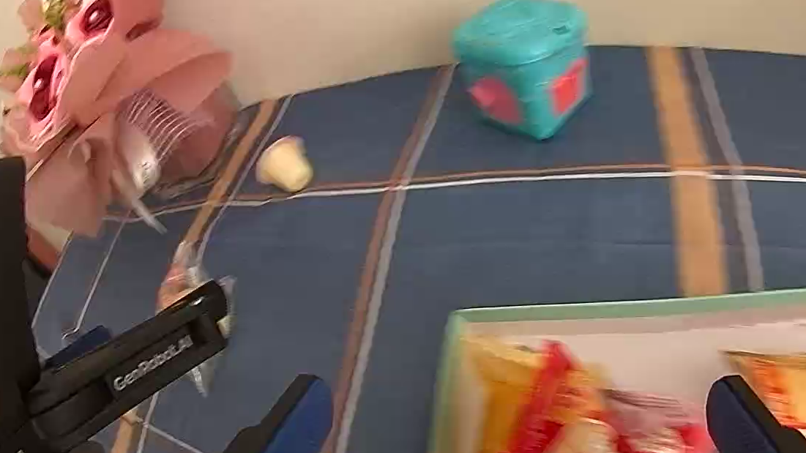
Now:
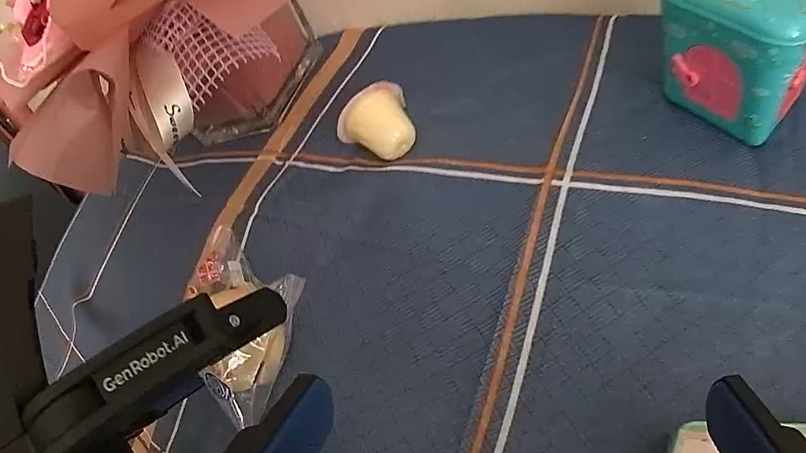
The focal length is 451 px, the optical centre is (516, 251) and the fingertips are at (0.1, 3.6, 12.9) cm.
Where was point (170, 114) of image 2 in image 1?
[142, 170]
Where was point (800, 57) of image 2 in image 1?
[554, 68]
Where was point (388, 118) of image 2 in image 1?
[291, 162]
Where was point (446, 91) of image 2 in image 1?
[335, 138]
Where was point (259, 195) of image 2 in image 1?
[208, 227]
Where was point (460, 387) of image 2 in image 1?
[338, 328]
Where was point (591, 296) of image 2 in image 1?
[419, 255]
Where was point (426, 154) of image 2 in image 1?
[318, 183]
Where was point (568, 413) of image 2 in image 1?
[405, 332]
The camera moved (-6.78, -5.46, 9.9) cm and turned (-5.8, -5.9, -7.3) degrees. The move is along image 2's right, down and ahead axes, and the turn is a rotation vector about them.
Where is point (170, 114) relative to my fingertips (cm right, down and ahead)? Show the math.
Match in image 1: (142, 170)
Lens distortion: too large to triangulate
Depth by eye ≈ 20.5 cm
Right of the camera ≈ -21.2 cm
Down from the camera ≈ -8.3 cm
Offset = (right, down, depth) − fingertips = (-21.2, -8.3, 20.5) − (0.1, 3.6, 12.9) = (-21.3, -11.9, 7.6) cm
Between the fingers? no
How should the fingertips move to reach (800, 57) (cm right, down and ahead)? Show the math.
Match in image 1: (554, 68)
Lens distortion: too large to triangulate
Depth by eye ≈ 17.1 cm
Right of the camera ≈ 13.7 cm
Down from the camera ≈ -9.4 cm
Offset = (right, down, depth) − fingertips = (13.7, -9.4, 17.1) − (0.1, 3.6, 12.9) = (13.6, -13.0, 4.2) cm
Between the fingers? no
